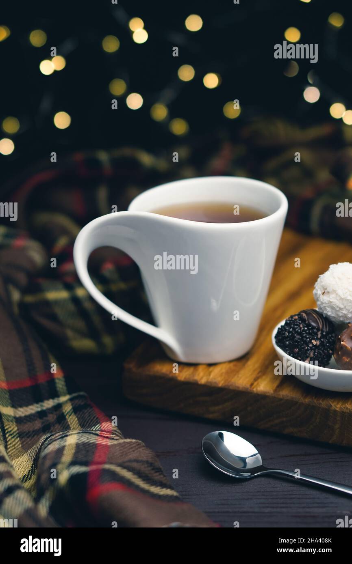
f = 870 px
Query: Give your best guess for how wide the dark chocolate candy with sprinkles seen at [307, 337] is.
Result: approx. 32 millimeters
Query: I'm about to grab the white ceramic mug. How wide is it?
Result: approx. 112 millimeters
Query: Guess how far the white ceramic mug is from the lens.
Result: approx. 492 millimeters
